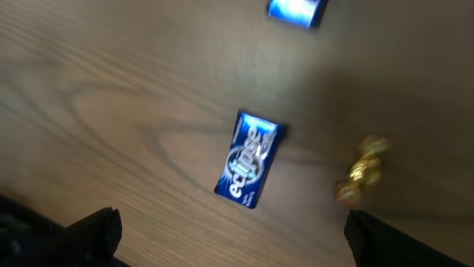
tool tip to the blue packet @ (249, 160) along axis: 8.4cm
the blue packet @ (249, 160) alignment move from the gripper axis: right: 0.9cm; down: 3.2cm
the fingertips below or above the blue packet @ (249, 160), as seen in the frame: below
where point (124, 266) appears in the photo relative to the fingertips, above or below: below
